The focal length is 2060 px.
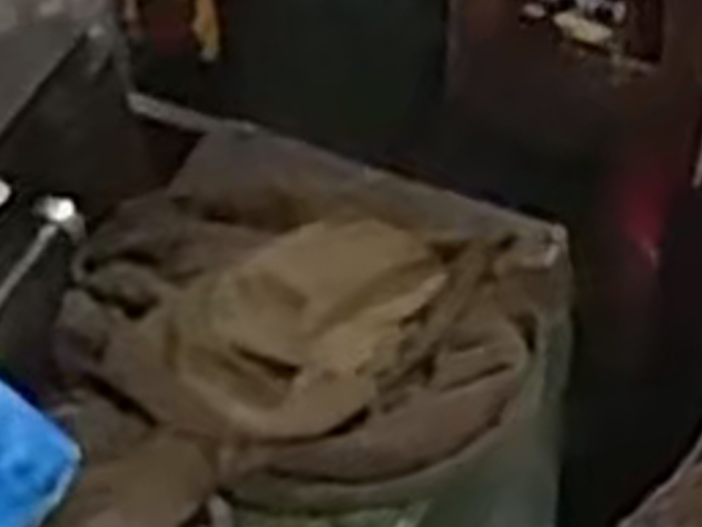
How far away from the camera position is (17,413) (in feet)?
1.483

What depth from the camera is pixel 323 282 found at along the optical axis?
0.651 m

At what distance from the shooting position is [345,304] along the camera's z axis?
2.160 ft

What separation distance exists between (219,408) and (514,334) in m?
0.099

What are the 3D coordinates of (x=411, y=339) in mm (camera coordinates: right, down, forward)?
(19, 25, 664)

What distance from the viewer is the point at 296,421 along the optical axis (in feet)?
2.080

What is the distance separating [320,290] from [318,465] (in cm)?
5.6

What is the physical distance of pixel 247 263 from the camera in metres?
0.636

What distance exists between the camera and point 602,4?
0.916 meters

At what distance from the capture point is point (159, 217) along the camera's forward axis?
2.233 feet

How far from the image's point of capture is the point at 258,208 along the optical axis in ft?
2.240

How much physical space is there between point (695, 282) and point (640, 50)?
229 millimetres

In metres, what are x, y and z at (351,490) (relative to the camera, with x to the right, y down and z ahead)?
(0.000, 0.070, 0.638)

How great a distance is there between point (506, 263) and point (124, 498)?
151mm

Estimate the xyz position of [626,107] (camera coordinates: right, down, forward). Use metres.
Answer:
(0.129, -0.073, 0.965)

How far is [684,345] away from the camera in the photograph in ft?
3.745
